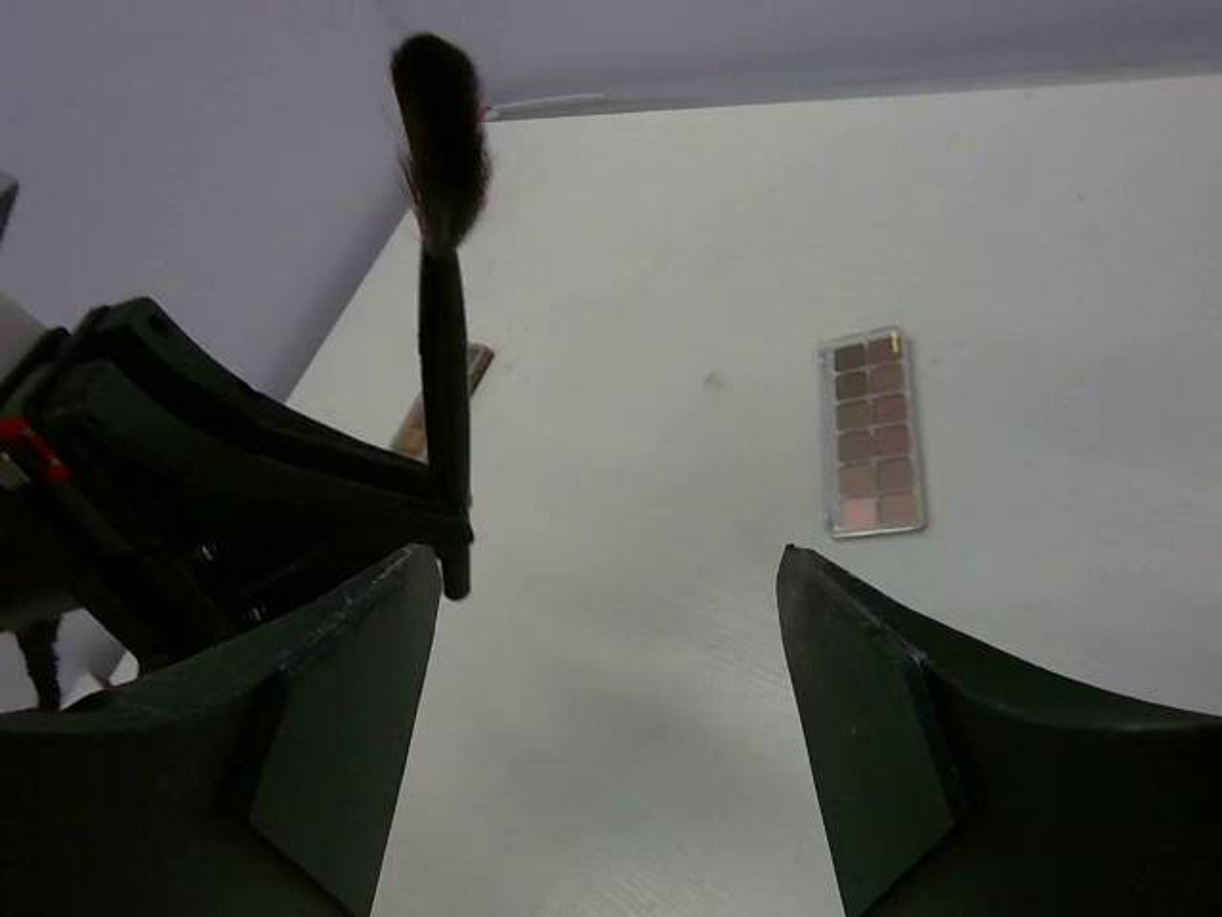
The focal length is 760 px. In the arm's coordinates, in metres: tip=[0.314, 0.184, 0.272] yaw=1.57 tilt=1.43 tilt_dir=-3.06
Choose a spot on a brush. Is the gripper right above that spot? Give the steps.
Brush: at (434, 77)
Where the gripper would land: (892, 766)
Gap right in the image: about -0.013 m
Gap up in the image: about 0.098 m
Image right, in the arm's axes = (cos(yaw), sin(yaw)) = (cos(1.57), sin(1.57)) = (0.001, 1.000)
Image up, in the arm's axes = (-sin(yaw), cos(yaw)) = (-1.000, 0.001)
Move = gap right * image right + gap up * image up = -0.013 * (0.001, 1.000) + 0.098 * (-1.000, 0.001) = (-0.098, -0.013) m
New position = tip + move = (0.314, 0.184) + (-0.098, -0.013) = (0.216, 0.171) m
Distance to move = sqrt((-0.098)^2 + (-0.013)^2) = 0.099 m
Lined up (within 0.02 m)? 0.099 >= 0.02, so no
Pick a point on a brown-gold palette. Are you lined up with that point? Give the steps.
Brown-gold palette: at (871, 447)
Where the gripper would land: (892, 766)
Gap right in the image: about 0.021 m (measured in the arm's xy plane; from this camera angle, the point appears left of the landing spot)
Gap up in the image: about 0.169 m
Image right, in the arm's axes = (cos(yaw), sin(yaw)) = (cos(1.57), sin(1.57)) = (0.001, 1.000)
Image up, in the arm's axes = (-sin(yaw), cos(yaw)) = (-1.000, 0.001)
Move = gap right * image right + gap up * image up = 0.021 * (0.001, 1.000) + 0.169 * (-1.000, 0.001) = (-0.169, 0.021) m
New position = tip + move = (0.314, 0.184) + (-0.169, 0.021) = (0.145, 0.205) m
Distance to move = sqrt((-0.169)^2 + 0.021^2) = 0.170 m
Lined up (within 0.02 m)? 0.170 >= 0.02, so no
